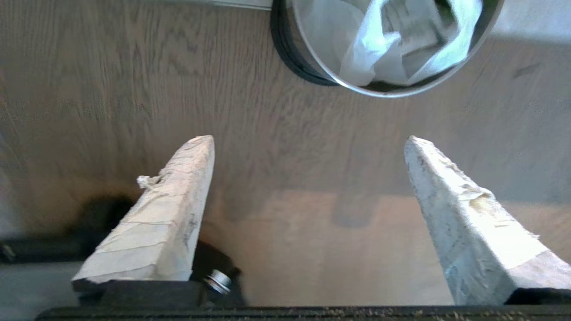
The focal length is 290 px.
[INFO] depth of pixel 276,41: 542 mm
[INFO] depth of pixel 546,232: 736 mm
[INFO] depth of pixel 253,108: 587 mm
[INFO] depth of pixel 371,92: 281 mm
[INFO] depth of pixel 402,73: 308 mm
